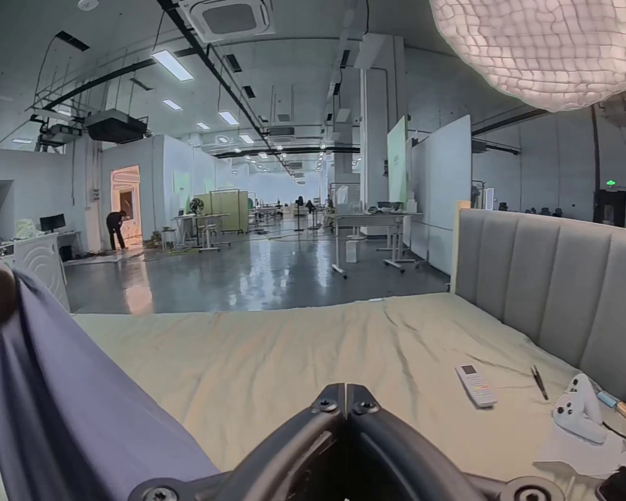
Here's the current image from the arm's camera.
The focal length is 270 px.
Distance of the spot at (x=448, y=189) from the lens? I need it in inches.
107.9 in
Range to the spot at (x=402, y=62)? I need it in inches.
205.3 in
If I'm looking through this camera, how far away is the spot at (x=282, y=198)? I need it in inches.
284.2 in
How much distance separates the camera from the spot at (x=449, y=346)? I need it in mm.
618 mm
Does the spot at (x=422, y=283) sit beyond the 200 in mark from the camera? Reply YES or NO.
NO
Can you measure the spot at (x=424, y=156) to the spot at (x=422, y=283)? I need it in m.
1.838 m
